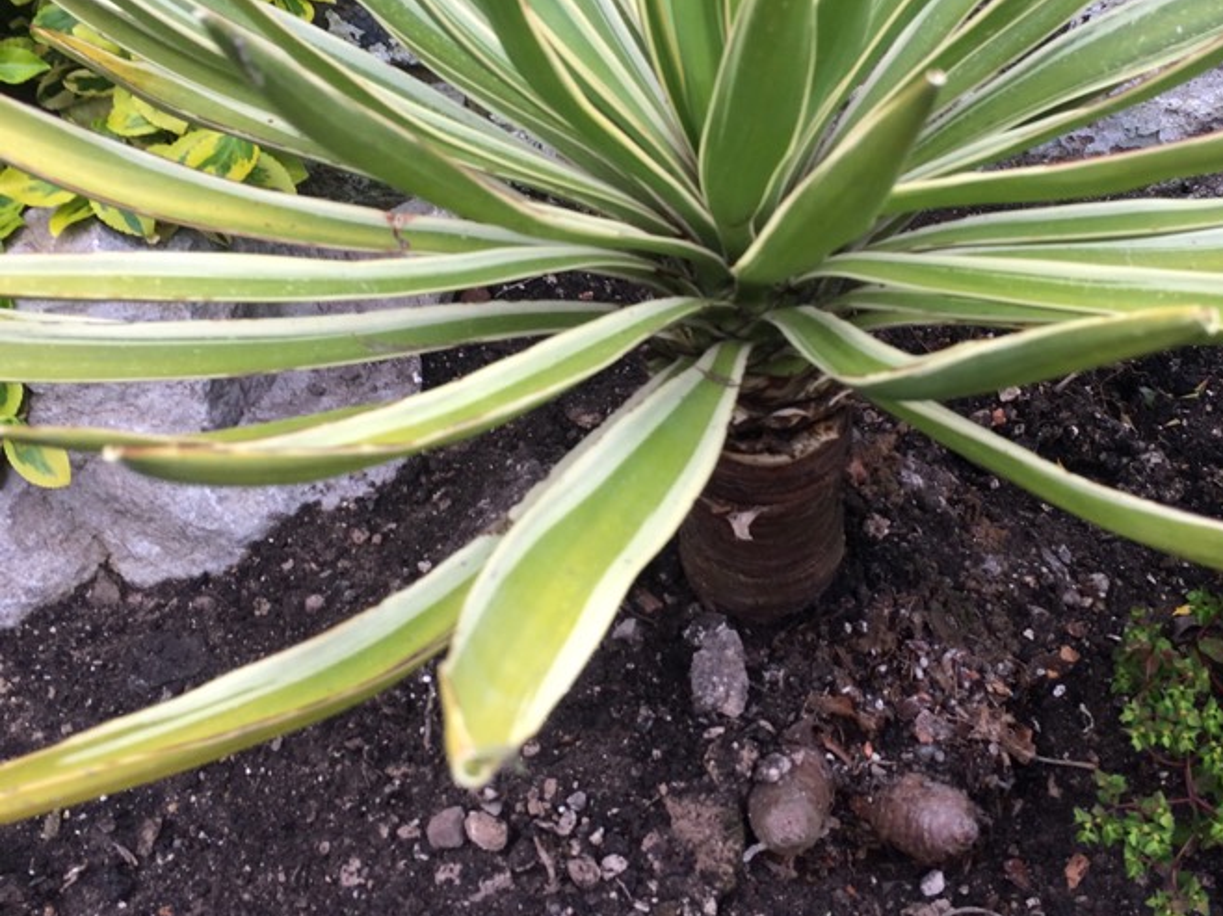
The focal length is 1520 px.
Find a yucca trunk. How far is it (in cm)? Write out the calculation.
Location: (772, 506)
Endpoints: (738, 617), (805, 389)
Apparent size = √((805 - 738)² + (617 - 389)²) = 238 px
True size ≈ 11.4 cm
Distance = focal length × true size / apparent size = 1520 × 11.4 / 238 = 72.8 cm
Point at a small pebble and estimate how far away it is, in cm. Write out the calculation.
Location: (720, 673)
Endpoints: (720, 625), (722, 716)
Apparent size = √((722 - 720)² + (716 - 625)²) = 91 px
True size ≈ 4.8 cm
Distance = focal length × true size / apparent size = 1520 × 4.8 / 91 = 80.2 cm
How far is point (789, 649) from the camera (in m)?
0.811
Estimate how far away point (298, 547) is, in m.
0.904
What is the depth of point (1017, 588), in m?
0.831
